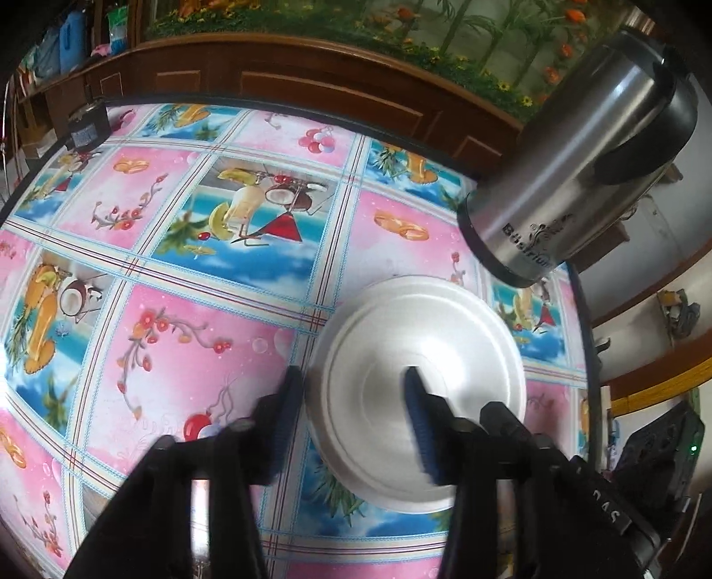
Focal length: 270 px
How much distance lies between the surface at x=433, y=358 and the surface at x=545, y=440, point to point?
About 0.093 m, straight-line.
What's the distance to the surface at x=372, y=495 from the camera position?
Somewhere near 0.099 m.
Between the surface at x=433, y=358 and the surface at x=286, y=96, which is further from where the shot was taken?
The surface at x=286, y=96 is farther.
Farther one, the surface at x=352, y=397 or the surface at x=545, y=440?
The surface at x=352, y=397, it's more distant.
